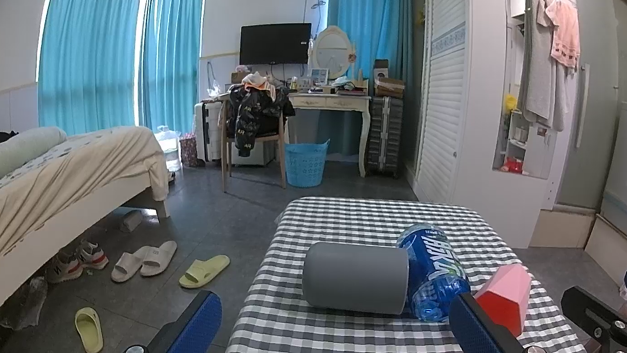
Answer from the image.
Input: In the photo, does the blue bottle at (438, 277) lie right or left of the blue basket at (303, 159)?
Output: right
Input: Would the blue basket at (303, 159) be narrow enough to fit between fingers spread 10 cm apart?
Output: no
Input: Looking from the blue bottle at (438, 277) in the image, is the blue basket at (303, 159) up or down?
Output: up
